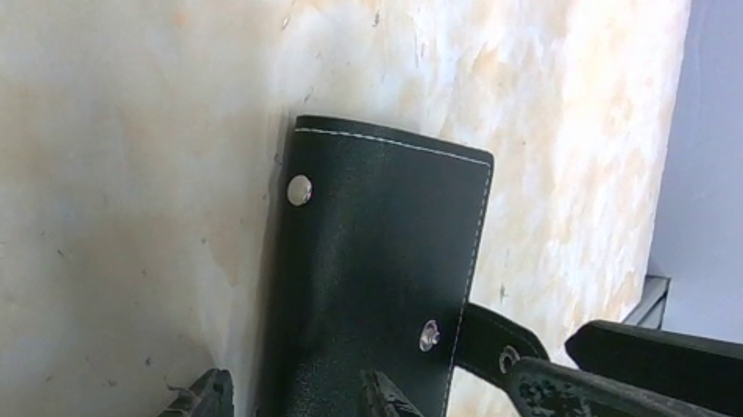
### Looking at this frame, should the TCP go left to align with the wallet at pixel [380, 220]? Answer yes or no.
no

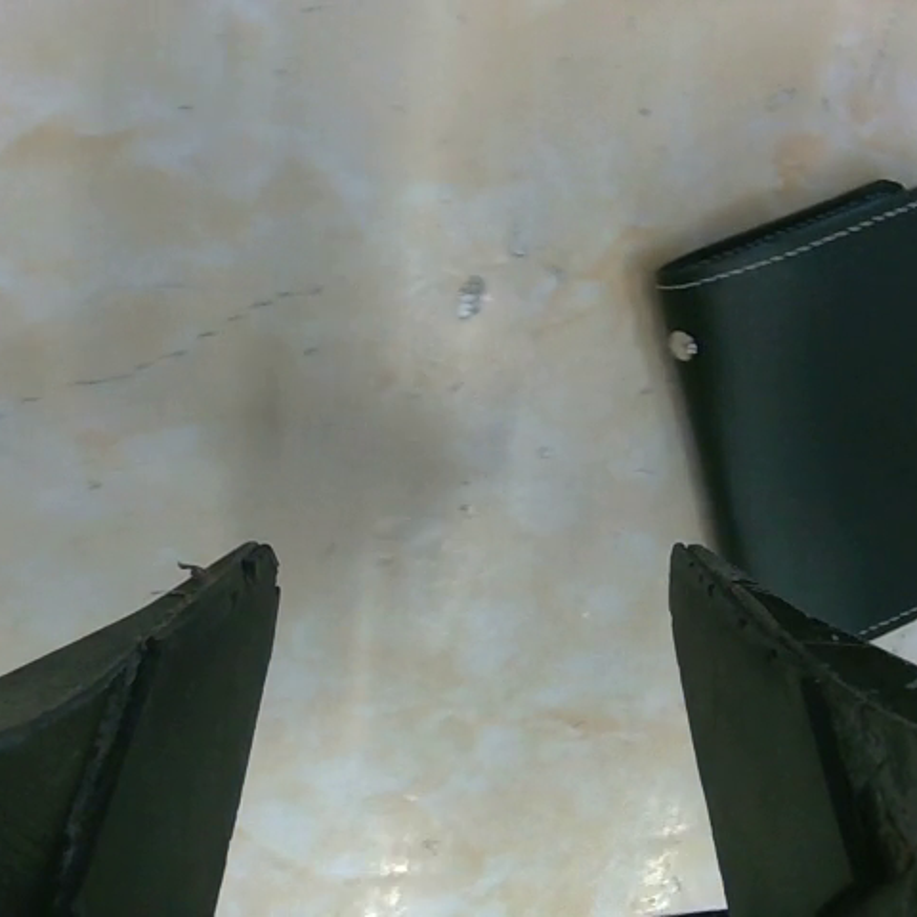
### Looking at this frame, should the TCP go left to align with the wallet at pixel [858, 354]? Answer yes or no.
no

